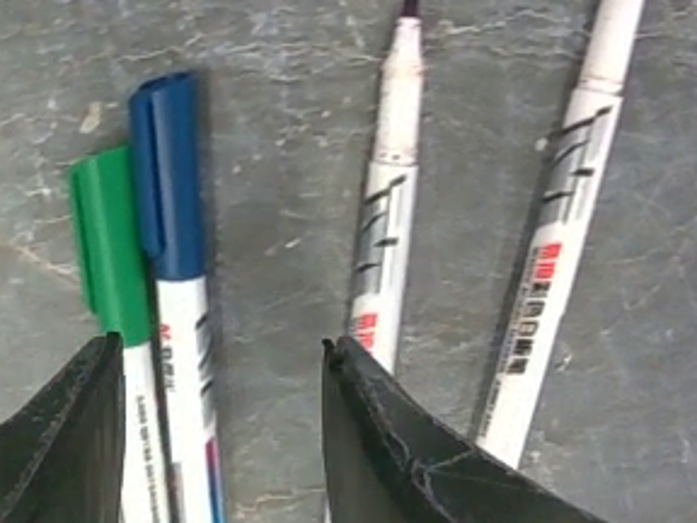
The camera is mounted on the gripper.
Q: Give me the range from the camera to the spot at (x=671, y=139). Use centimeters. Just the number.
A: 21.4
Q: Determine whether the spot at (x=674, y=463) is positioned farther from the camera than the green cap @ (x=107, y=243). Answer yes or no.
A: Yes
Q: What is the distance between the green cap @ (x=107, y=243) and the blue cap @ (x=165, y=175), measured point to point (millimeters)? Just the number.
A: 18
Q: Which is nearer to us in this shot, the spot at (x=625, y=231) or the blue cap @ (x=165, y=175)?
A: blue cap @ (x=165, y=175)
